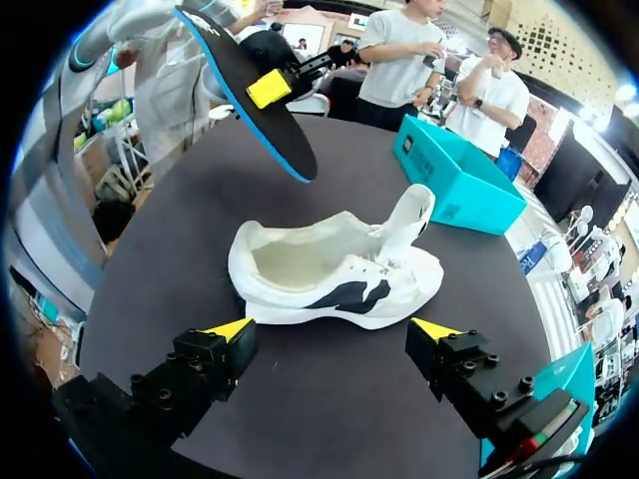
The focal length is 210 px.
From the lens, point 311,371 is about 8.4 inches away.
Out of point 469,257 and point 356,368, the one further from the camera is point 469,257.
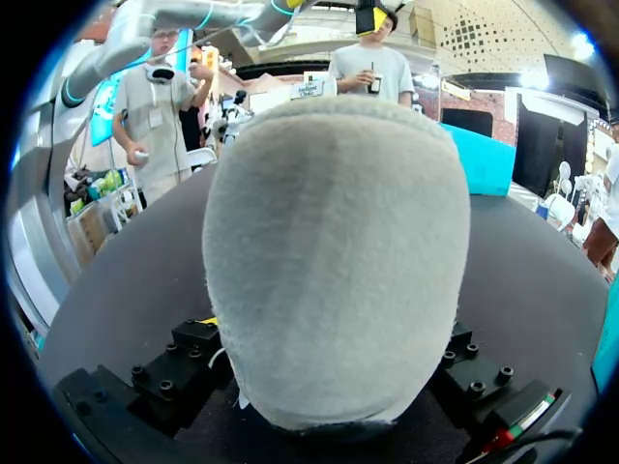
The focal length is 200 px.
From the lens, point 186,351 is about 2.2 inches away.
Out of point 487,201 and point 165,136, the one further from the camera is point 165,136.
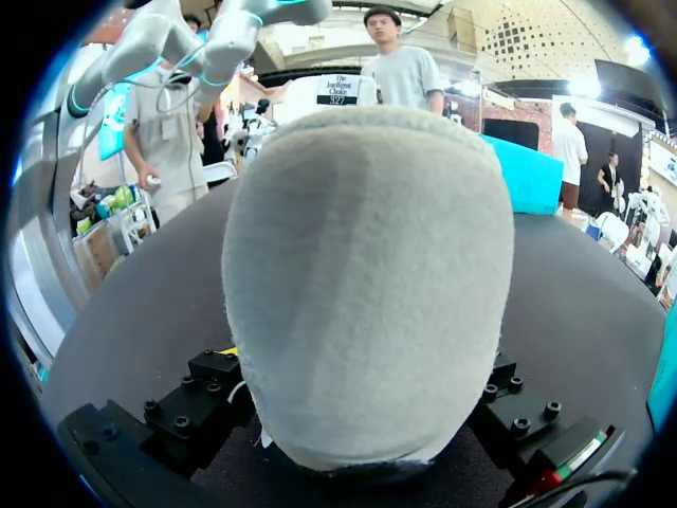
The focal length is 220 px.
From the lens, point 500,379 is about 2.4 inches away.
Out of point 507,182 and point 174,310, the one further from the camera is point 507,182.
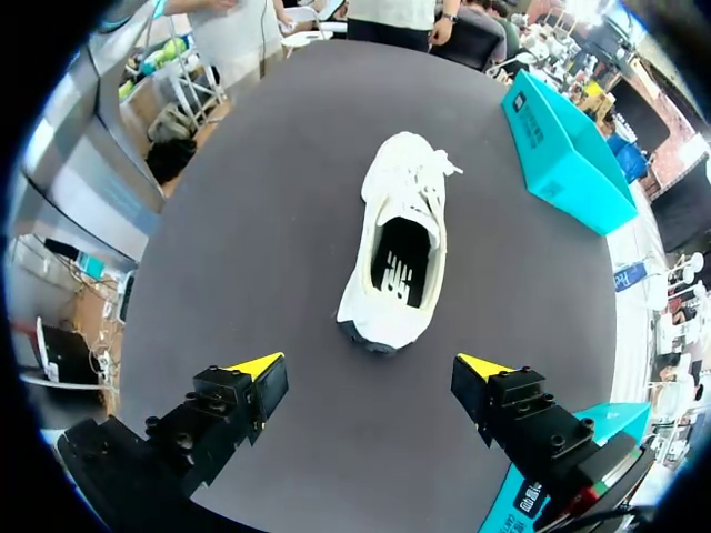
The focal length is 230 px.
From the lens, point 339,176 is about 12.6 inches away.
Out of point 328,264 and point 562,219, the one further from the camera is point 562,219.
